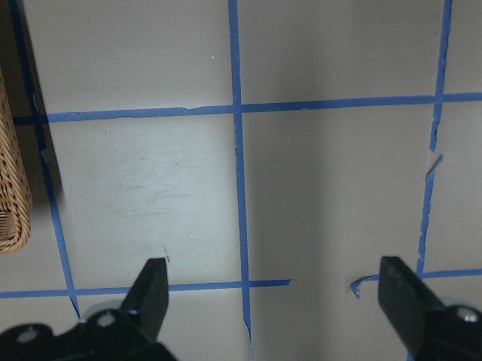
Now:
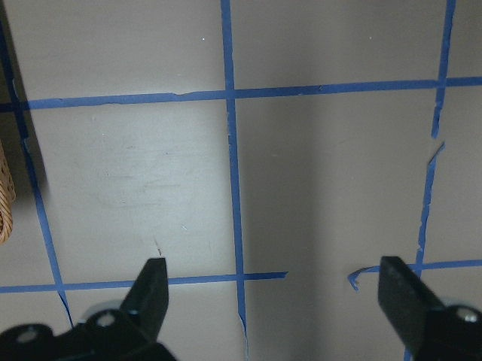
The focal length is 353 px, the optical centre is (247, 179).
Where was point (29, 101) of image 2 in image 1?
[48, 115]
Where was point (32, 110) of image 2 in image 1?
[51, 123]
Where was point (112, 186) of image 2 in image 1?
[124, 195]
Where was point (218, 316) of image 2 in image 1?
[223, 322]
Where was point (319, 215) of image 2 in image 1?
[322, 224]
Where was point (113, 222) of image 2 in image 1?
[124, 230]
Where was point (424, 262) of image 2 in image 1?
[424, 270]
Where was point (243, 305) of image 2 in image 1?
[248, 312]
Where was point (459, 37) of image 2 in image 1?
[455, 56]
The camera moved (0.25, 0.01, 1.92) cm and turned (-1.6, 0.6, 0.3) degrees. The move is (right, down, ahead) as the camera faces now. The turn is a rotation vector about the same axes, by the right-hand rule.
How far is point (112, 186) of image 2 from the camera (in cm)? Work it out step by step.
Same point in image 1: (124, 195)
Lens distortion: small
Corrected for the turn = (124, 195) rotated by (1.6, -0.6, -0.3) degrees = (120, 186)
Parallax in x = 120 − 112 = 8 px, too small to triangulate
Estimated depth ≈ 42.2 cm
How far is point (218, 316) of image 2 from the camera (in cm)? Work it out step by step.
Same point in image 1: (223, 322)
Lens distortion: small
Corrected for the turn = (223, 322) rotated by (1.6, -0.6, -0.3) degrees = (220, 311)
Parallax in y = 311 − 316 = -5 px, too small to triangulate
Estimated depth ≈ 48.6 cm
